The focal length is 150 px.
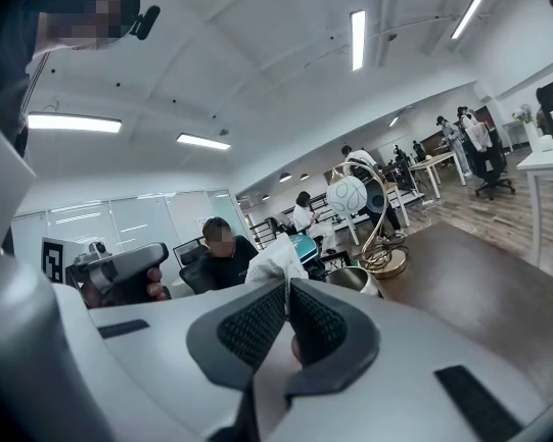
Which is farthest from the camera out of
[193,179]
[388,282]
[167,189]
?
[193,179]

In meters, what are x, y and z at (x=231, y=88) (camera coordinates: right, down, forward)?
(-0.974, -2.644, 2.433)

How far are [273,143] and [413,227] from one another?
3753 mm

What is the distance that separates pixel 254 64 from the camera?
2032 mm

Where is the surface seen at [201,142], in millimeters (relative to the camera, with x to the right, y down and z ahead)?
(-1399, -1410, 2501)

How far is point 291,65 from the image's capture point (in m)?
2.24

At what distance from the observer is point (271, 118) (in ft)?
12.40

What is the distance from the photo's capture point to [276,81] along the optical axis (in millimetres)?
2593

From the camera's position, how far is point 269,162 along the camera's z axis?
4079 millimetres

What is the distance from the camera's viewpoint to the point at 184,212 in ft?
10.56

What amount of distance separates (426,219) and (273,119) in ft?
13.95

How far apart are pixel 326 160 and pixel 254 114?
309.1 cm

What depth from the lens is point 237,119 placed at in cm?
340.0

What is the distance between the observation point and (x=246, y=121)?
362.1cm

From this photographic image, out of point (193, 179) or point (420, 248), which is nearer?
point (420, 248)

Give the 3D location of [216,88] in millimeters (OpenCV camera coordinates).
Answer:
(-1235, -2523, 2288)

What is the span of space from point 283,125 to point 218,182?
2.48 meters

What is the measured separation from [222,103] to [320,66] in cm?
231.4

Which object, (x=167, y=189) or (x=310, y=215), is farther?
(x=167, y=189)

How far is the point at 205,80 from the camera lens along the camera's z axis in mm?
2009

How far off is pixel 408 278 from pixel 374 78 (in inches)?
182.05

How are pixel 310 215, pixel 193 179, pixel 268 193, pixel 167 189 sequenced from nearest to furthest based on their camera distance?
pixel 310 215 < pixel 167 189 < pixel 193 179 < pixel 268 193
